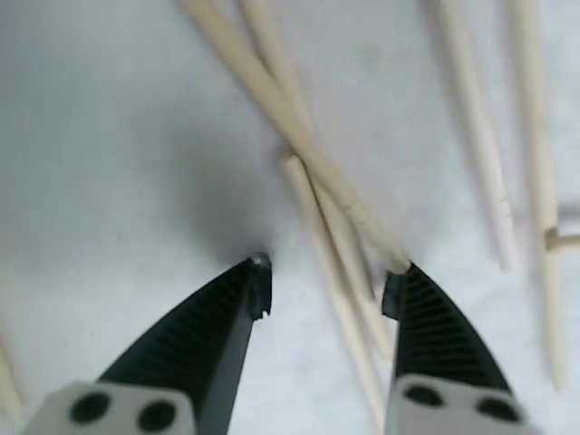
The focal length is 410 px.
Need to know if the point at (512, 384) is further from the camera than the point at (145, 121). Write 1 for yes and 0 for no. 1
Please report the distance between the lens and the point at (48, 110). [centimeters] 9.7
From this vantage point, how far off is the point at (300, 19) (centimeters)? 9.2
